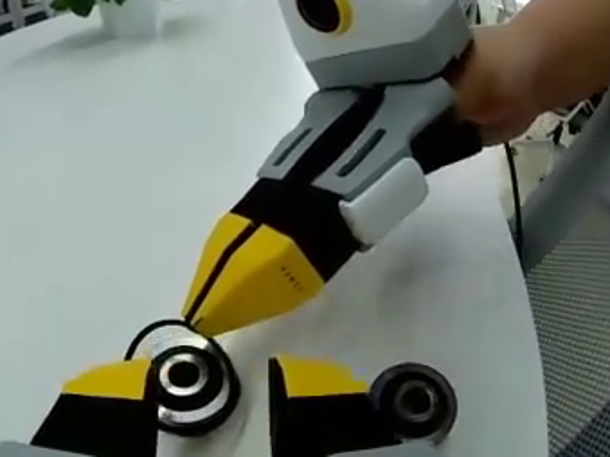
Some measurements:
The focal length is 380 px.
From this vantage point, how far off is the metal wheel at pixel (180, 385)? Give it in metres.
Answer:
0.14
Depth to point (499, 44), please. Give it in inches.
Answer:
6
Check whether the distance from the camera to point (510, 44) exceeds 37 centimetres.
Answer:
No.
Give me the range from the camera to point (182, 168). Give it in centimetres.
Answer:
29
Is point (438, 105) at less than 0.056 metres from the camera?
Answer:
No.
